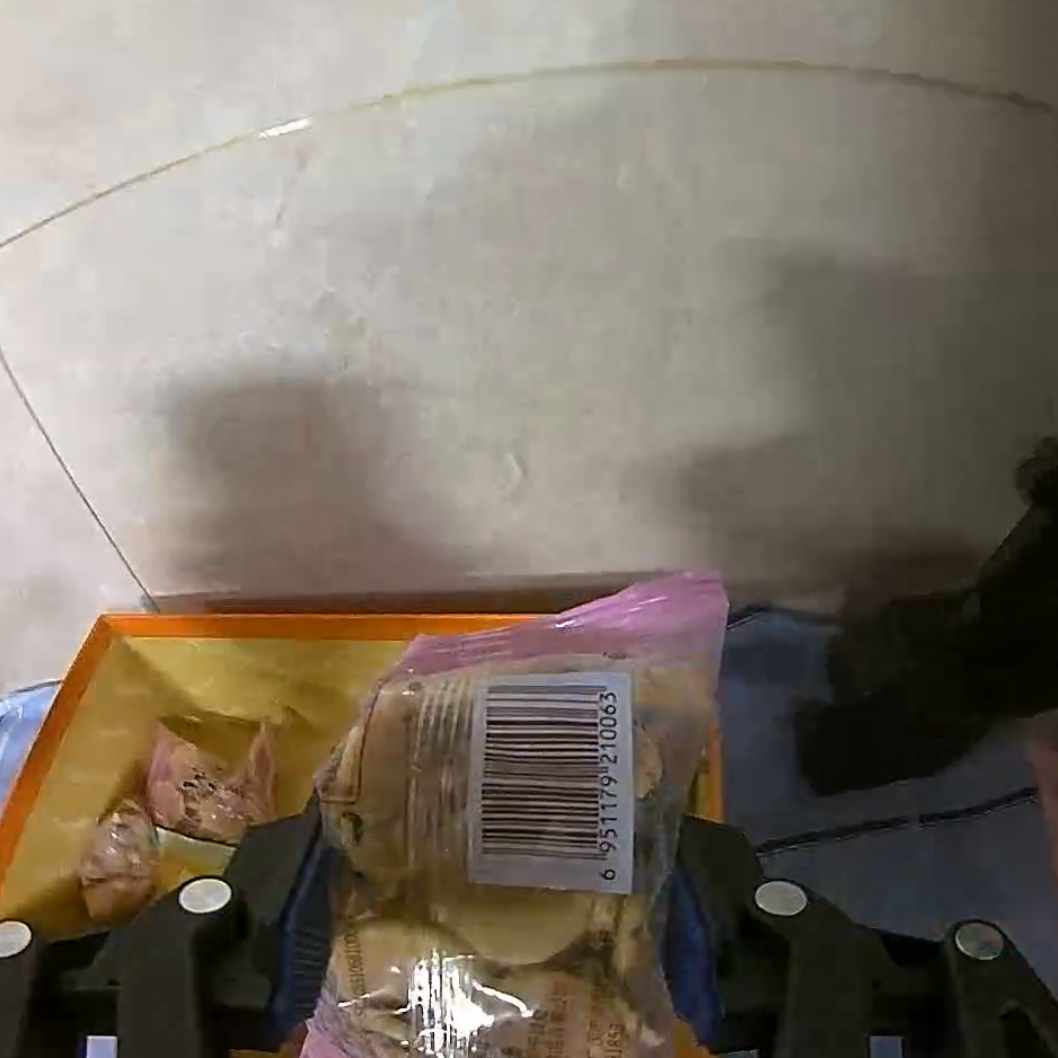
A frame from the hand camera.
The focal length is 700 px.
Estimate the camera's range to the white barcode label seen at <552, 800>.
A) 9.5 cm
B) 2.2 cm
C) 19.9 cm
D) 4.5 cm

A) 9.5 cm

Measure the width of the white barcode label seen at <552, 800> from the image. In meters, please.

0.023 m

